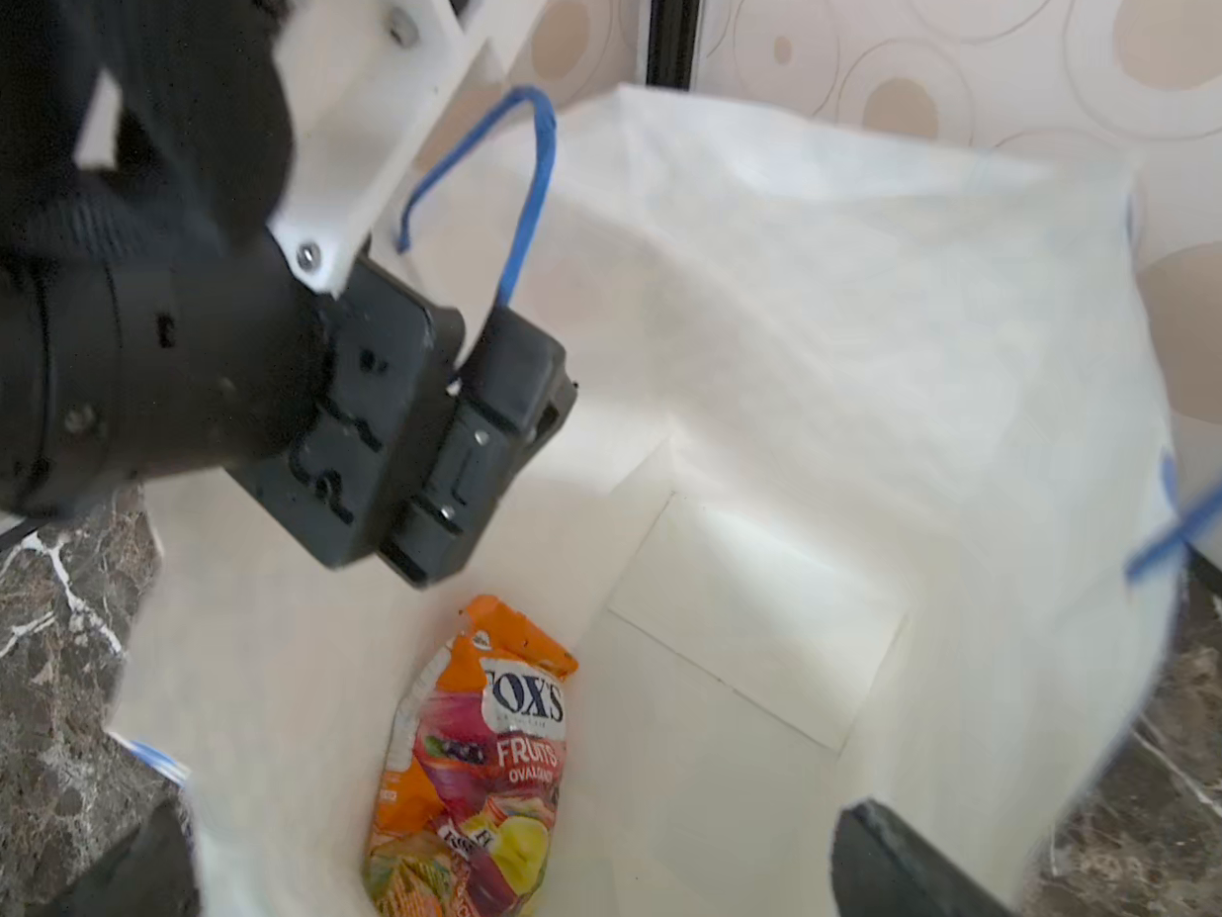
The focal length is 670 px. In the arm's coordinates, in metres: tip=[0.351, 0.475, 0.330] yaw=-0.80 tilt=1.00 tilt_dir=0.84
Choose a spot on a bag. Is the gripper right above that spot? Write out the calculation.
Bag: pixel (698, 551)
Going straight down, the gripper lands at: (572, 872)
Gap right in the picture ≈ 0.092 m
Gap up in the picture ≈ 0.169 m
Picture right, in the arm's axes = (cos(yaw), sin(yaw)) = (cos(-0.80), sin(-0.80)) = (0.697, -0.717)
Picture up, in the arm's axes = (-sin(yaw), cos(yaw)) = (0.717, 0.697)
Move = gap right · picture right + gap up · picture up = 0.092 · (0.697, -0.717) + 0.169 · (0.717, 0.697) = (0.185, 0.052) m
New position = tip + move = (0.351, 0.475) + (0.185, 0.052) = (0.536, 0.527) m
Distance to move = √(0.185² + 0.052²) = 0.192 m
Lined up (within 0.02 m)? 0.192 ≥ 0.02, so no
